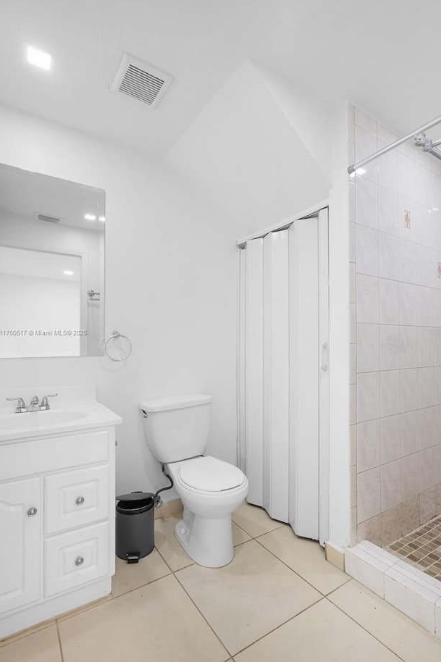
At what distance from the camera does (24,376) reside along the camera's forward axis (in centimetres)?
178

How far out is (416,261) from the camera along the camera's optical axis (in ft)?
6.97

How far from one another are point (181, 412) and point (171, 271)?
0.91 metres

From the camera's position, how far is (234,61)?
59.7 inches

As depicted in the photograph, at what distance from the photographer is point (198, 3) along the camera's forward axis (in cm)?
126

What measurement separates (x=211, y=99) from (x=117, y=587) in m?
2.43

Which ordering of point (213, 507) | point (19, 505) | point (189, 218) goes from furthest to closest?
point (189, 218), point (213, 507), point (19, 505)

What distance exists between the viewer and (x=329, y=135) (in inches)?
71.5

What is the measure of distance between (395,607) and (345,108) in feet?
7.84

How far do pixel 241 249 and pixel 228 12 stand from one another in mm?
1389

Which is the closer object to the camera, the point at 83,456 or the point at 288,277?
the point at 83,456

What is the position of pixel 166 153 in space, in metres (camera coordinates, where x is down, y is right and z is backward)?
(-1.14, -0.35, -2.19)

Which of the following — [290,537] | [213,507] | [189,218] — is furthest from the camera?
[189,218]

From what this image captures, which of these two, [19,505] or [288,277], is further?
[288,277]

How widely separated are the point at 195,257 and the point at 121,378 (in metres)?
0.95

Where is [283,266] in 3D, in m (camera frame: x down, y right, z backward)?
(-0.41, 0.40, -2.15)

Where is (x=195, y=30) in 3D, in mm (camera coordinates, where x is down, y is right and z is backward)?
(-1206, -101, -1367)

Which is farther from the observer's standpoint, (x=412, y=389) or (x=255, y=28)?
(x=412, y=389)

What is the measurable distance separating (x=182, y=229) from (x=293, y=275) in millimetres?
821

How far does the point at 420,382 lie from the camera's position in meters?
2.14

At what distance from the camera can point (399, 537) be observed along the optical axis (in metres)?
1.97

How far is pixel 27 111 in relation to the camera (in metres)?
1.81

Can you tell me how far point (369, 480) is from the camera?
1798 mm
